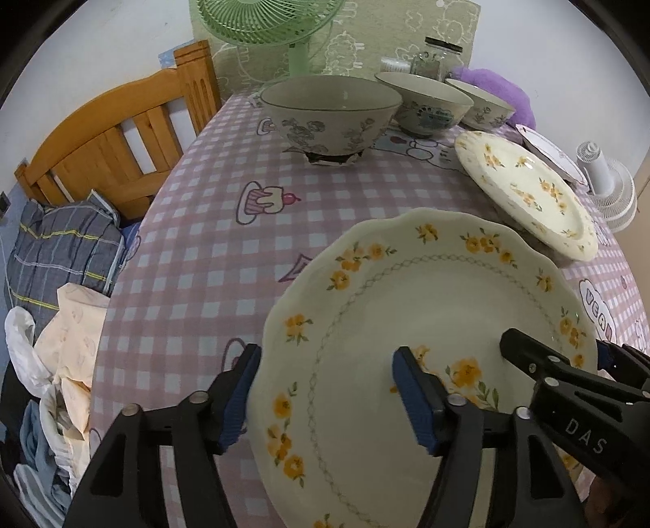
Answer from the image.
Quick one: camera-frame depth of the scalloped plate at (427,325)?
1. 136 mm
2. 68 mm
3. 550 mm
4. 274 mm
1. 136 mm
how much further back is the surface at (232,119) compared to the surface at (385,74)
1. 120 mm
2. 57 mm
2. 57 mm
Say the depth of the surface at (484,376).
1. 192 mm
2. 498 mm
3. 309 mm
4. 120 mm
4. 120 mm
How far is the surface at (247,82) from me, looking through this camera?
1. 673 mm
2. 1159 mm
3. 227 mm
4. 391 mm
4. 391 mm
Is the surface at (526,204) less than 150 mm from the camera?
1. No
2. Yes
1. No
